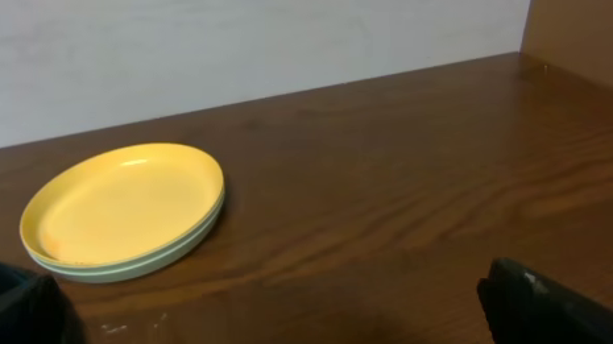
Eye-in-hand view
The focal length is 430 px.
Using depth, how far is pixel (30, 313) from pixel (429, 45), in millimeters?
673
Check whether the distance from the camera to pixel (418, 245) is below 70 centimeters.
yes
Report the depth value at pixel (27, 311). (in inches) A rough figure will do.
3
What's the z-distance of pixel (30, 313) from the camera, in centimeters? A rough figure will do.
8
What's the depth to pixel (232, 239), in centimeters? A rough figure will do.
37
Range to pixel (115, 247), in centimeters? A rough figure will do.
36
